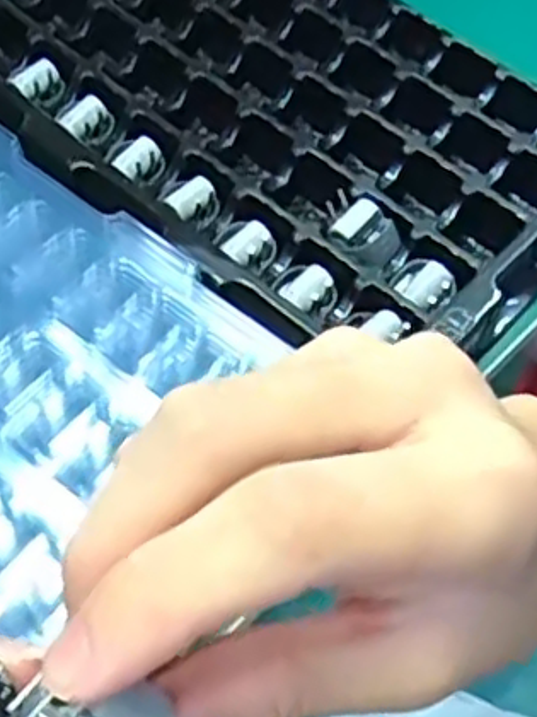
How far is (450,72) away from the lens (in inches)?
18.49

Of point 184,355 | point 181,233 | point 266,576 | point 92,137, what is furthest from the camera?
point 92,137

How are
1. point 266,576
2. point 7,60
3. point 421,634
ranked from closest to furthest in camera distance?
point 266,576, point 421,634, point 7,60

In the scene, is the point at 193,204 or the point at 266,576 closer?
the point at 266,576

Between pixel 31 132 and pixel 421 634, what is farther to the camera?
pixel 31 132

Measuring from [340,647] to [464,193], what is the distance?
0.28 m

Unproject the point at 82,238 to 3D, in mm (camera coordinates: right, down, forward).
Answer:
(-68, -44, 344)

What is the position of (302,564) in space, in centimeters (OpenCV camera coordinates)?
(0.5, 3.0, 14.1)

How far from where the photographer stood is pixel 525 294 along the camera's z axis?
429mm

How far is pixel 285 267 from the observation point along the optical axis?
1.271 feet

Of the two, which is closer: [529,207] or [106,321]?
[106,321]

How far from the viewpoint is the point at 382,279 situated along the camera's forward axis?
385 millimetres

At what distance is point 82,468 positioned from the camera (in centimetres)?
30.5

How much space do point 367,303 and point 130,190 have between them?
0.11 meters

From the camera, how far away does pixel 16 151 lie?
1.187 feet

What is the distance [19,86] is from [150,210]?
0.10 metres

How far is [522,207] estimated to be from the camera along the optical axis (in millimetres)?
448

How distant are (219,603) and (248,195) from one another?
10.93 inches

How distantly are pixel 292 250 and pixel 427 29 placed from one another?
0.16 metres

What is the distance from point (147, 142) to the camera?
1.340 feet

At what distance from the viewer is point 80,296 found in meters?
0.34

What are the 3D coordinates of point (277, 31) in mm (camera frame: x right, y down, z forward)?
(4, -167, 485)

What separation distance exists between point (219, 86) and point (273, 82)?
38 mm
